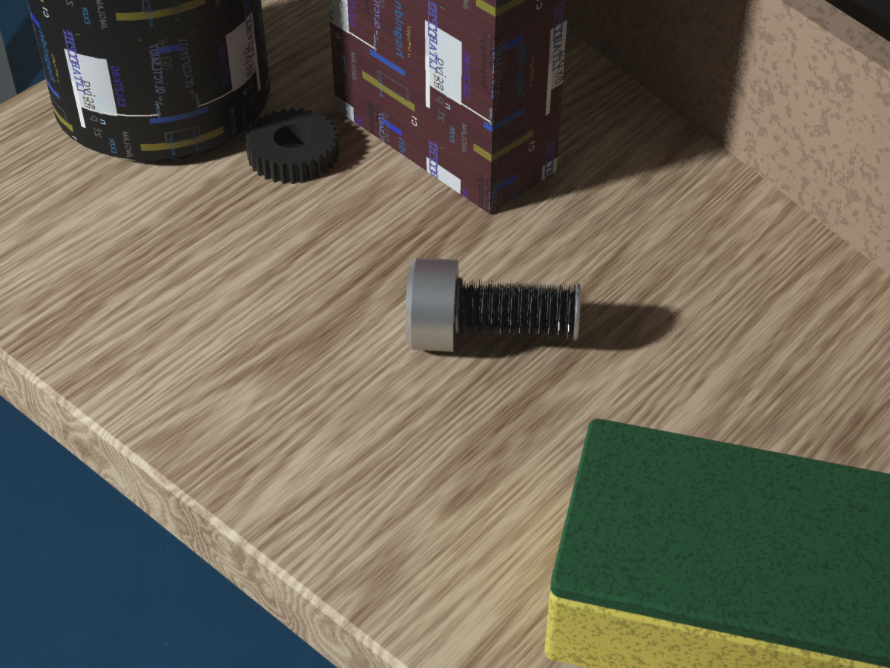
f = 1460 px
> Less than 390 mm from the camera: is that where the gear at <296, 159> is?
[A] No
[B] Yes
A
> Let me know the depth of the bolt at <483, 308>.
[A] 483 mm
[B] 293 mm
A
> Please report the distance between the lens and the spot at pixel <675, 652>.
[A] 266 mm
[B] 580 mm
[C] 392 mm
[D] 180 mm
C
> camera distance: the spot at pixel <323, 46> less than the spot at pixel <450, 89>?
[A] Yes
[B] No
B
> i need the depth for the spot at pixel <769, 10>
[A] 68 mm
[B] 264 mm
[C] 519 mm
[D] 134 mm
C
> The spot at pixel <822, 57> is how far from the camera?
[A] 1007 mm
[B] 2008 mm
[C] 506 mm
C
> Does the spot at pixel <699, 249> lie farther from the camera than the spot at pixel <575, 660>?
[A] Yes
[B] No
A
> The gear at <296, 159> to the bolt at <483, 308>, how far?
[A] 80 mm
[B] 55 mm
[C] 166 mm
[D] 115 mm
D
